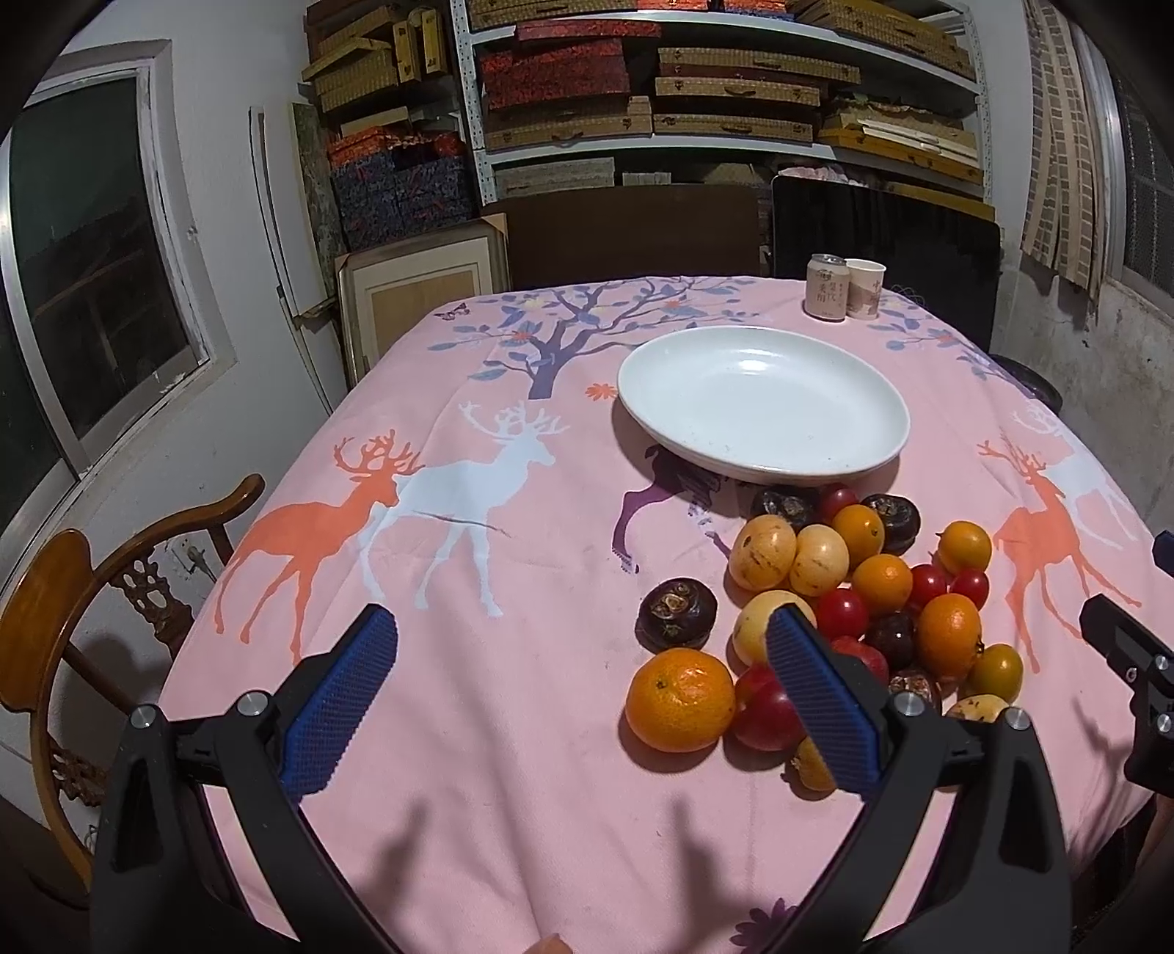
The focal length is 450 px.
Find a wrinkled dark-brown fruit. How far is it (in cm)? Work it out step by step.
Position in the image: (679, 614)
Edge pixels: (637, 617), (716, 611)
Apparent size = sqrt((716 - 637)^2 + (617 - 611)^2) = 79 px
True size ≈ 4.0 cm
Depth = focal length * true size / apparent size = 450 * 4.0 / 79 = 22.8 cm
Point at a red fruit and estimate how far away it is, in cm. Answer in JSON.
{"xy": [841, 614], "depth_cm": 19.2}
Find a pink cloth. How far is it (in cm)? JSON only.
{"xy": [486, 809], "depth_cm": 15.6}
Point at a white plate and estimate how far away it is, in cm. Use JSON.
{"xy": [760, 405], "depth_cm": 37.5}
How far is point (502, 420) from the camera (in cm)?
40.7
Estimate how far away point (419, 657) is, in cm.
22.1
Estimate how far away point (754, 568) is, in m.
0.22
